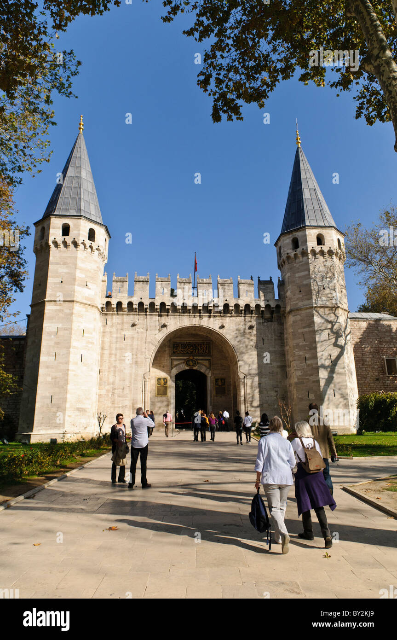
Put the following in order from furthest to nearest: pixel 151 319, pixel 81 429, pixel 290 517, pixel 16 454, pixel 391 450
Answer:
pixel 151 319, pixel 81 429, pixel 391 450, pixel 16 454, pixel 290 517

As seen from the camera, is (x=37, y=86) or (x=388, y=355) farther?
(x=388, y=355)

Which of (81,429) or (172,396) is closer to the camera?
(81,429)

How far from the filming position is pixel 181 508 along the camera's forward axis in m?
5.98

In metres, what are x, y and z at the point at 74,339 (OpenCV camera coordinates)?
(-6.09, 0.96, 19.02)

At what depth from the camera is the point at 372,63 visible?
6.83 metres

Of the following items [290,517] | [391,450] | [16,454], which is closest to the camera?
[290,517]

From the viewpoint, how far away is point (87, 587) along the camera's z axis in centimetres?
325

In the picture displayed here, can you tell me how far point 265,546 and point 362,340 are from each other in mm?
21618

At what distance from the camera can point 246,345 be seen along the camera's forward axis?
891 inches

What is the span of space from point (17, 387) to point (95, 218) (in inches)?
393

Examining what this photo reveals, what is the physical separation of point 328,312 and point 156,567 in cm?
1876

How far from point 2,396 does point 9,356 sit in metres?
2.18

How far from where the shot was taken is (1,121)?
9.89 m

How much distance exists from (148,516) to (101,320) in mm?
17262

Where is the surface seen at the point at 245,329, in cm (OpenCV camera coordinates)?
(279, 56, 2288)

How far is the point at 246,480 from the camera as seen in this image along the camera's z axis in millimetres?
8359

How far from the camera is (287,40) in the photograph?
912cm

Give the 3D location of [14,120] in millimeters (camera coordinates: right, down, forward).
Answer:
(-5392, -5815, 11336)

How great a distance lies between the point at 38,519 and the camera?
5.45m

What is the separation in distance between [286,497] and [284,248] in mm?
19704
